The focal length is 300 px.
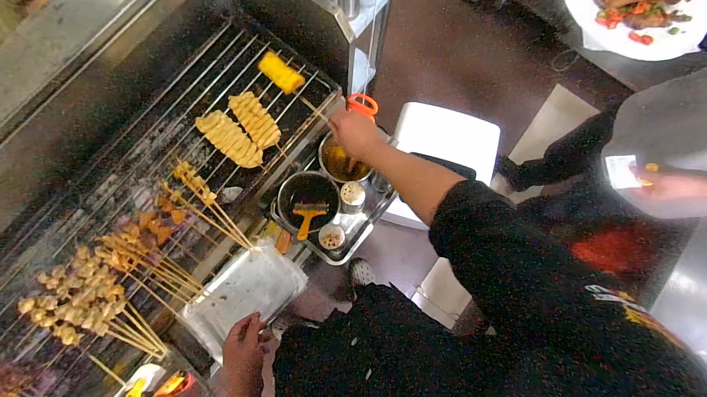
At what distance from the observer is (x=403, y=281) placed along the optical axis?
64.60 inches

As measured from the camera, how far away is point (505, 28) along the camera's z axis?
2.046 m

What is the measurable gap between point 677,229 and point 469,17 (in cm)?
194.1

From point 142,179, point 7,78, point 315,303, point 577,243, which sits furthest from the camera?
point 315,303

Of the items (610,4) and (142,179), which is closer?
(610,4)

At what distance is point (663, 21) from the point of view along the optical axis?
22.36 inches

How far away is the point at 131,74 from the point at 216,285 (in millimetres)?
554

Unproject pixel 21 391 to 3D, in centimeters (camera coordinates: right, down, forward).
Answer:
(-67.6, 39.2, 61.3)

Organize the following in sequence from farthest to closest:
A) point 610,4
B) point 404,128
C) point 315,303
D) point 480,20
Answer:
1. point 480,20
2. point 315,303
3. point 404,128
4. point 610,4

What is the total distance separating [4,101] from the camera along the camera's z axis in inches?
18.88

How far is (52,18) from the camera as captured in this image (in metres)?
0.486

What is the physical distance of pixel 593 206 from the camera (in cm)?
110.2

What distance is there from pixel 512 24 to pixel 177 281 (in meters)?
2.391

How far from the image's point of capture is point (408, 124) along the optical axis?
1.021 meters

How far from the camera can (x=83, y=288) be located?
2.071 feet

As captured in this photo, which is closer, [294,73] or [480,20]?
[294,73]

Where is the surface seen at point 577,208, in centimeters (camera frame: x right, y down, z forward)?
(87.9, 3.9, 118.1)

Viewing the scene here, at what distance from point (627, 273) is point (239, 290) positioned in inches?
51.17

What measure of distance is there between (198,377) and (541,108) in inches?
87.10

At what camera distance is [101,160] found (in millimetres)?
719

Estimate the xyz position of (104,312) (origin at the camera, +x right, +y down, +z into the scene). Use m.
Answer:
(-0.518, 0.236, 0.624)

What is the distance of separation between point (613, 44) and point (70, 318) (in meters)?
1.213

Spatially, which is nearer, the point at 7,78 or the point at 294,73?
the point at 7,78
